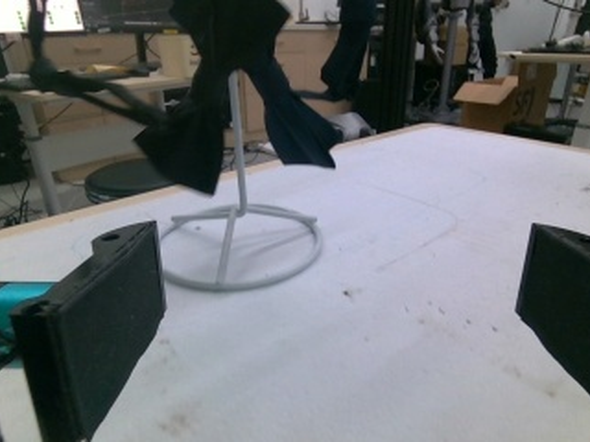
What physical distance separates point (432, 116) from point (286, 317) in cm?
350.9

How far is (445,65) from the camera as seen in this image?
10.968 ft

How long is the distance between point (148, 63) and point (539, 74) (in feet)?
6.632

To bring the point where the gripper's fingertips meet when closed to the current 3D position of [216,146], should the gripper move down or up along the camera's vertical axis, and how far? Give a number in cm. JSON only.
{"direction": "up", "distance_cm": 5.2}

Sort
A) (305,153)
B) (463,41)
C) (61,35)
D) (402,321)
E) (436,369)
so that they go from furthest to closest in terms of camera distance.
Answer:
(463,41) > (61,35) > (305,153) > (402,321) > (436,369)

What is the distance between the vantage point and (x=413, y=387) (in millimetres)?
190

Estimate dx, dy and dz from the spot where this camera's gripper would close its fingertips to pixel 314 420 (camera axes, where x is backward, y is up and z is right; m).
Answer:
(-0.062, -0.081, -0.003)

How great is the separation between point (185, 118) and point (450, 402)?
204 mm

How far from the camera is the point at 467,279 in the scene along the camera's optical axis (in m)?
0.273

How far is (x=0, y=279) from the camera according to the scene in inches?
11.13

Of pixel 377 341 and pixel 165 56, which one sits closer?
pixel 377 341

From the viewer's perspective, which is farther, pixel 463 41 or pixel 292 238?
pixel 463 41

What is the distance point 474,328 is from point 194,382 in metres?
0.156

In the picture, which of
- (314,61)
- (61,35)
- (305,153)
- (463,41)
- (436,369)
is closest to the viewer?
(436,369)

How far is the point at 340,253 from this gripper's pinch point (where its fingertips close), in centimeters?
19.8

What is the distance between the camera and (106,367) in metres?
0.068

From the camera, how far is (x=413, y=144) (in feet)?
1.943

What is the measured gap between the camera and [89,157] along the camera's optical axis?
175.0 centimetres

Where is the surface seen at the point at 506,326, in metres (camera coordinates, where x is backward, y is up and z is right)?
(-0.228, -0.061, 0.122)

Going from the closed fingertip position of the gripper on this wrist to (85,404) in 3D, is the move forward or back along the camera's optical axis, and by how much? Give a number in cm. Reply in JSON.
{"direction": "back", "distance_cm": 5.1}

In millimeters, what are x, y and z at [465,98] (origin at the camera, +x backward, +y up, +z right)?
(-2107, 652, 907)

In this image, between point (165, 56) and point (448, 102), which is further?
point (448, 102)

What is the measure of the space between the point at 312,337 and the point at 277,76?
0.516 feet

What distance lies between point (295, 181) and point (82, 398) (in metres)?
0.403

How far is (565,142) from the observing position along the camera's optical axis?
1892 mm

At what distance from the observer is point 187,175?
243 mm

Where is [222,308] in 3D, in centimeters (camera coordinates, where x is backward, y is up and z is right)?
(-24.9, -5.4, -4.5)
